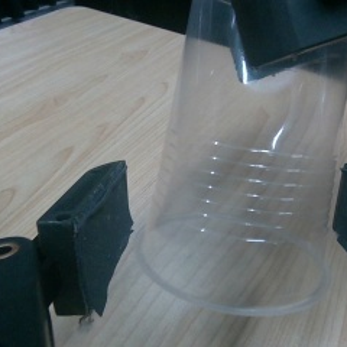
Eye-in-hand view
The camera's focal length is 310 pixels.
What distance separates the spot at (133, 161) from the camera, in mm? 232
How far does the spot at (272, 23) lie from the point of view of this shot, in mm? 65
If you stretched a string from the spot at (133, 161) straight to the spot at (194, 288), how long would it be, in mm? 106
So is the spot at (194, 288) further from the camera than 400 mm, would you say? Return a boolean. false
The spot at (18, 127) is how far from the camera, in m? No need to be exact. 0.27
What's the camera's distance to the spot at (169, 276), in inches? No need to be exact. 7
